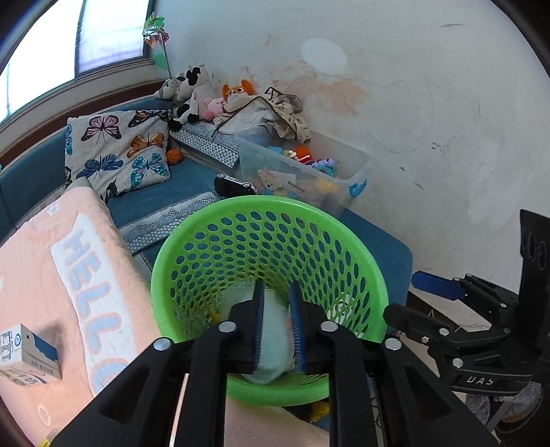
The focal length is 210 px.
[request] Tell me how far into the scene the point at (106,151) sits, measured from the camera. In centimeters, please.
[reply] 70.0cm.
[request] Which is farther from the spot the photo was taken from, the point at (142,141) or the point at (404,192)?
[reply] The point at (142,141).
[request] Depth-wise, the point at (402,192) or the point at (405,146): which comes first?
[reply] The point at (405,146).
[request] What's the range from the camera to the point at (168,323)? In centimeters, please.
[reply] 16.0cm.
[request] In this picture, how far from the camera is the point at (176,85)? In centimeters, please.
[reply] 88.5cm.
